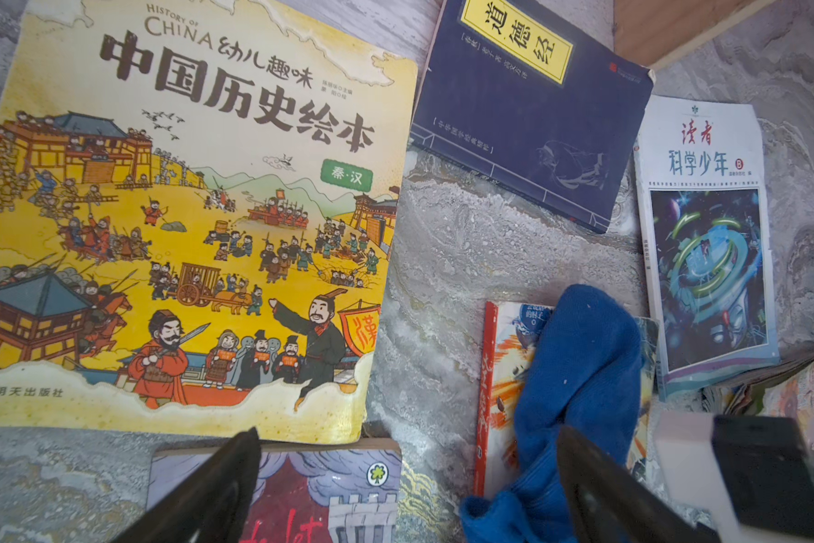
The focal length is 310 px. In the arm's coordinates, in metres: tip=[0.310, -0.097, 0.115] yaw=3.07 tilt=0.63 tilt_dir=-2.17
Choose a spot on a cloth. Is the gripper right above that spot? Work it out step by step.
Cloth: pixel (581, 391)
Where the gripper would land: (356, 372)
Gap right in the picture ≈ 0.156 m
Gap up in the picture ≈ -0.024 m
Picture right, in the arm's axes = (cos(yaw), sin(yaw)) = (cos(3.07), sin(3.07)) = (-0.997, 0.072)
Picture up, in the arm's axes = (-sin(yaw), cos(yaw)) = (-0.072, -0.997)
Move = gap right * picture right + gap up * picture up = 0.156 * (-0.997, 0.072) + (-0.024) * (-0.072, -0.997) = (-0.154, 0.035) m
New position = tip + move = (0.310, -0.097) + (-0.154, 0.035) = (0.156, -0.062) m
Length of the move = sqrt((-0.154)^2 + 0.035^2) = 0.158 m
Lined up (within 0.02 m)? 0.158 >= 0.02, so no
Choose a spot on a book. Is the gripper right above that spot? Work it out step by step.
Book: pixel (532, 101)
Where the gripper would land: (356, 372)
Gap right in the picture ≈ 0.131 m
Gap up in the picture ≈ 0.176 m
Picture right, in the arm's axes = (cos(yaw), sin(yaw)) = (cos(3.07), sin(3.07)) = (-0.997, 0.072)
Picture up, in the arm's axes = (-sin(yaw), cos(yaw)) = (-0.072, -0.997)
Move = gap right * picture right + gap up * picture up = 0.131 * (-0.997, 0.072) + 0.176 * (-0.072, -0.997) = (-0.143, -0.166) m
New position = tip + move = (0.310, -0.097) + (-0.143, -0.166) = (0.167, -0.263) m
Length of the move = sqrt((-0.143)^2 + (-0.166)^2) = 0.219 m
Lined up (within 0.02 m)? 0.219 >= 0.02, so no
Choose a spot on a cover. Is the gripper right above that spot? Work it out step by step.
Cover: pixel (699, 164)
Where the gripper would land: (356, 372)
Gap right in the picture ≈ 0.344 m
Gap up in the picture ≈ 0.160 m
Picture right, in the arm's axes = (cos(yaw), sin(yaw)) = (cos(3.07), sin(3.07)) = (-0.997, 0.072)
Picture up, in the arm's axes = (-sin(yaw), cos(yaw)) = (-0.072, -0.997)
Move = gap right * picture right + gap up * picture up = 0.344 * (-0.997, 0.072) + 0.160 * (-0.072, -0.997) = (-0.354, -0.135) m
New position = tip + move = (0.310, -0.097) + (-0.354, -0.135) = (-0.044, -0.232) m
Length of the move = sqrt((-0.354)^2 + (-0.135)^2) = 0.379 m
Lined up (within 0.02 m)? 0.379 >= 0.02, so no
